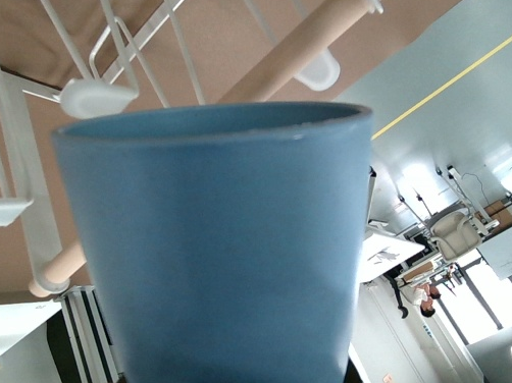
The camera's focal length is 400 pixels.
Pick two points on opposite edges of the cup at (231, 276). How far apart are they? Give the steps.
Real size ≈ 6.1 cm
Edges: (92, 276), (355, 276)
Apparent size = 355 - 92 = 263 px
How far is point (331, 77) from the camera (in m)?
0.21
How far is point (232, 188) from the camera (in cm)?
7.0
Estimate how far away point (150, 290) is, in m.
0.08
